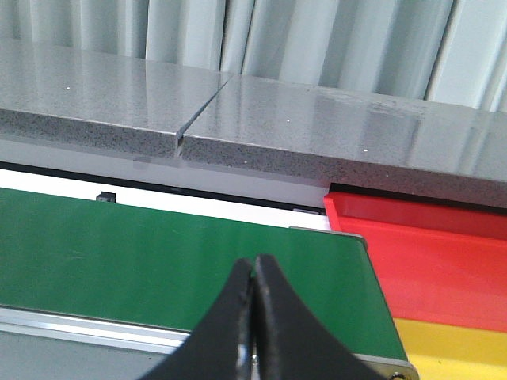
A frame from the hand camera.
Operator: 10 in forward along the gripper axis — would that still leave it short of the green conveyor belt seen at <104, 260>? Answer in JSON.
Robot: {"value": false}
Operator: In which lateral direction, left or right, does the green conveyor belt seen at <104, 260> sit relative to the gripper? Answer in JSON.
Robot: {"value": "left"}
